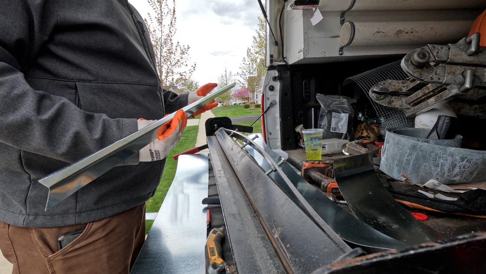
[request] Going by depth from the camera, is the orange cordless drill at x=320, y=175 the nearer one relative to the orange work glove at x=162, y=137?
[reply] no
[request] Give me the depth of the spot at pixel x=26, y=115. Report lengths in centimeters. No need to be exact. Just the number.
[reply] 58
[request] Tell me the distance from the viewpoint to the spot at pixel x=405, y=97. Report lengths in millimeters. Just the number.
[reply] 1423
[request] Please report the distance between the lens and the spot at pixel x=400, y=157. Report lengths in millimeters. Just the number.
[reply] 1156
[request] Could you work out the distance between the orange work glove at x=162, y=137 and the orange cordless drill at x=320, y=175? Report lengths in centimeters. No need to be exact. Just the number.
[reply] 70
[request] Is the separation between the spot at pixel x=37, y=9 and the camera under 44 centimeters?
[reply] no
